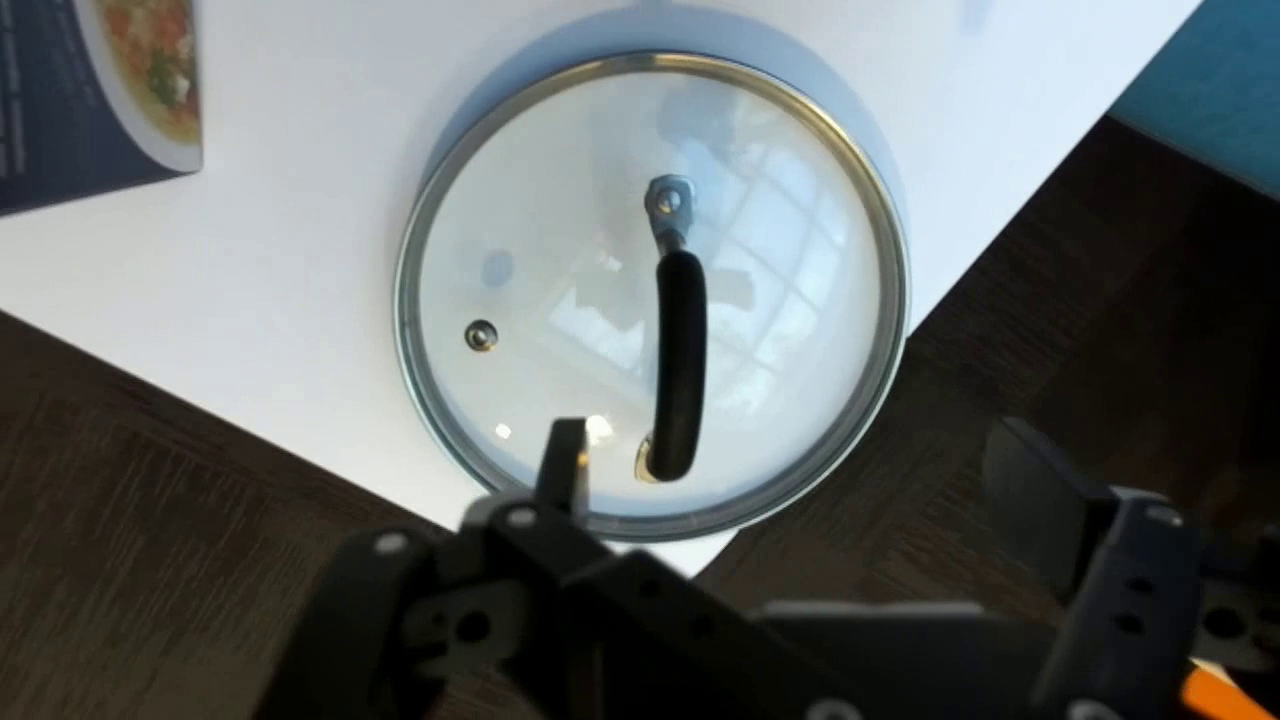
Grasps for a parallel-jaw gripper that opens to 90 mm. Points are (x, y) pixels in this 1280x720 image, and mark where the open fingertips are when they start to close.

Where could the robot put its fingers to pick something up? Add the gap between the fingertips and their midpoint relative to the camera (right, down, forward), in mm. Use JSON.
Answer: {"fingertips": [[611, 343], [727, 347]], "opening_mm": 34, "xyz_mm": [7, -5, 215]}

